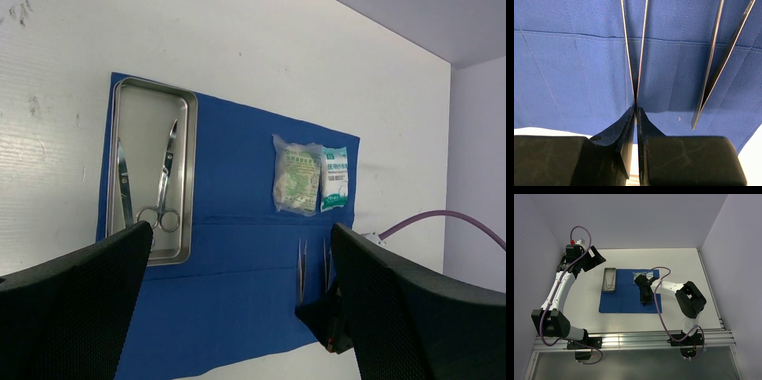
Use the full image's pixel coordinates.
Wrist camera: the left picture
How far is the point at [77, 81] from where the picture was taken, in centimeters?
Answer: Its depth is about 32.0cm.
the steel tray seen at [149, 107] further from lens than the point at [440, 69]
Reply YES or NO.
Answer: NO.
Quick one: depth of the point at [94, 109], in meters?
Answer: 0.329m, roughly.
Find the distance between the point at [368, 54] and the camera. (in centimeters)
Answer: Somewhere near 57.9cm.
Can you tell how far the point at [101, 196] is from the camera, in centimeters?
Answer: About 33.5cm.
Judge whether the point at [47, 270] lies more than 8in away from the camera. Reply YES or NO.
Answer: NO.
